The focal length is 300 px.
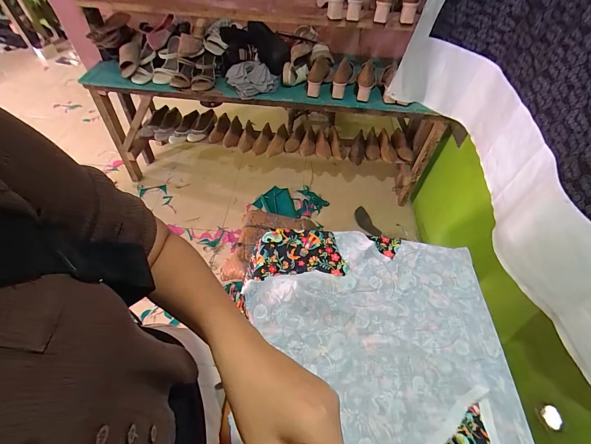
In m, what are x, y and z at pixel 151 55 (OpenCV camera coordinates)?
(-0.592, -0.684, 1.218)

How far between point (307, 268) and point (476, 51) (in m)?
0.987

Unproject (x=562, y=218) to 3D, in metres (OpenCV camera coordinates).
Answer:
(0.552, -0.007, 0.612)

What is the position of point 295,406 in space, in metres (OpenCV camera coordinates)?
(0.000, 0.115, 0.185)

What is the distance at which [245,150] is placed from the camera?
1.578 metres

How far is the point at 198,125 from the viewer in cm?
161.6

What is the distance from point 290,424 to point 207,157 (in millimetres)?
1800

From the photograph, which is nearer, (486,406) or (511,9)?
(486,406)

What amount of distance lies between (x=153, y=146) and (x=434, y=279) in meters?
1.795

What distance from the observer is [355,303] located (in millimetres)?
585

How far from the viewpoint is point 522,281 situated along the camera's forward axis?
2.340 ft

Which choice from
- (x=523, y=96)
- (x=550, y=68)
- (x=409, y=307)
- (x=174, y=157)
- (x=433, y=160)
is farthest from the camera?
(x=174, y=157)

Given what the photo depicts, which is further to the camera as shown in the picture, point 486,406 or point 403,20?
point 403,20

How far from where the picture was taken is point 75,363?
0.181 metres

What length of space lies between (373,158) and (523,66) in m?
0.691

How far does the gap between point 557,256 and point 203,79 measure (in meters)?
1.273

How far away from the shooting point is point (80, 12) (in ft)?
3.649

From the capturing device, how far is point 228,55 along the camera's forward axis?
1.247 metres

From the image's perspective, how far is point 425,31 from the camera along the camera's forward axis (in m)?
0.983

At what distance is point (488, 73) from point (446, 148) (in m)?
0.326

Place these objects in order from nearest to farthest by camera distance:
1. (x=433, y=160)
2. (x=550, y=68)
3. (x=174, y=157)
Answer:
(x=550, y=68) → (x=433, y=160) → (x=174, y=157)

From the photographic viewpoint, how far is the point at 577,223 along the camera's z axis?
0.590m
